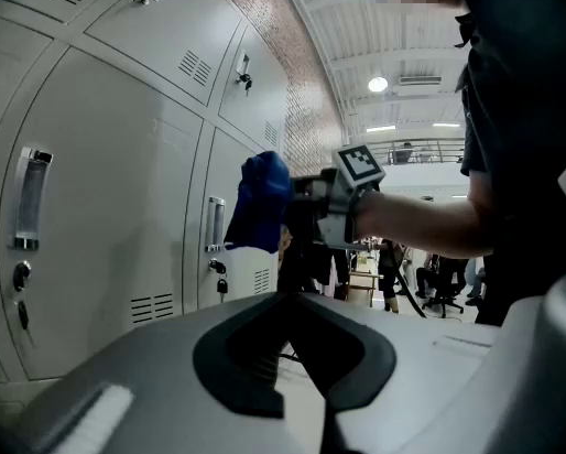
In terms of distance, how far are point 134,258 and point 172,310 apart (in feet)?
0.345

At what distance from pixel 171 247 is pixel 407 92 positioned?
5833 mm

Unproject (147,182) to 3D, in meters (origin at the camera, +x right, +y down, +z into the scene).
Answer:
(-0.195, -0.060, 0.195)

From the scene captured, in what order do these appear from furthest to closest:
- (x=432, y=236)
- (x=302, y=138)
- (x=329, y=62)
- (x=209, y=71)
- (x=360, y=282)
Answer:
(x=329, y=62), (x=302, y=138), (x=360, y=282), (x=209, y=71), (x=432, y=236)

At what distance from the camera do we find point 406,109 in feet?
11.178

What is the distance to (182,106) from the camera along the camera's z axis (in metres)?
0.222

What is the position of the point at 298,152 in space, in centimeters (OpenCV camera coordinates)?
(20.0, -93.8, 196.1)

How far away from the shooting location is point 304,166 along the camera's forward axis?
2.125m

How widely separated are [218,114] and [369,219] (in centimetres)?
35.5

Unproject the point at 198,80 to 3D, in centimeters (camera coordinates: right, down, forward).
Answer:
(-17.0, -28.4, 23.8)

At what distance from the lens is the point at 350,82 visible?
3326mm

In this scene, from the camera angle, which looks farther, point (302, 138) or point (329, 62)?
point (329, 62)

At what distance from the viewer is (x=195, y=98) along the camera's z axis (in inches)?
9.48

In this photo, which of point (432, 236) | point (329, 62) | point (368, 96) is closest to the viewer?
point (432, 236)

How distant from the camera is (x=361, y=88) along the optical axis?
134.08 inches

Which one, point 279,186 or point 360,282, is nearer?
point 279,186

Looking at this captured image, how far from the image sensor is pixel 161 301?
8.51 inches

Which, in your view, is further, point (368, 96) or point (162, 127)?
point (368, 96)

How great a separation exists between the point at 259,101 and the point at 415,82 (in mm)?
5382

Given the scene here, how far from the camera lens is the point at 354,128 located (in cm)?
457.5

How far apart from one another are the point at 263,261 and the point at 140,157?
37.5cm

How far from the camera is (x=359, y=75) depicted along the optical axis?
3.085 m

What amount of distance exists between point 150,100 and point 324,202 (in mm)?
309
